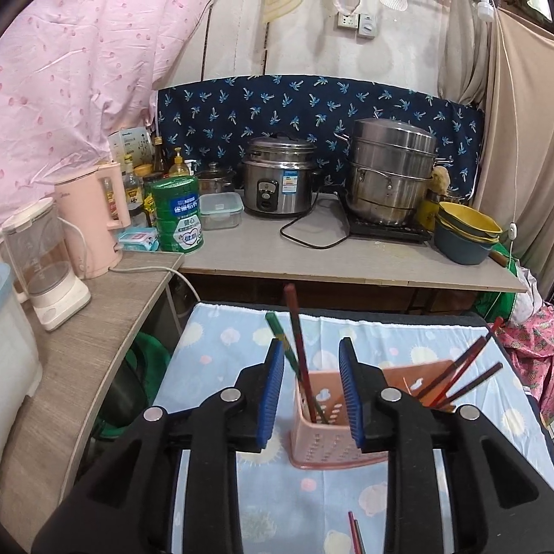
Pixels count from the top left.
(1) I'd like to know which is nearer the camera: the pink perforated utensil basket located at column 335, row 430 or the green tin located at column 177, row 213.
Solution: the pink perforated utensil basket
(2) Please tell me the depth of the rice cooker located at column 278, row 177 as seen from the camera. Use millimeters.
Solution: 769 mm
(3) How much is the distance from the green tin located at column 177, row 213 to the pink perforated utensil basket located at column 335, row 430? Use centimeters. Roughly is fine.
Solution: 58 cm
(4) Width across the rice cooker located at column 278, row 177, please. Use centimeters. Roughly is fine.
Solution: 23 cm
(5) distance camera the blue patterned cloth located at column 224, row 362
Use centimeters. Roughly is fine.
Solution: 39 cm
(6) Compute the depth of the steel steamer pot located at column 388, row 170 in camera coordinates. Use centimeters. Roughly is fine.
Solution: 69 cm
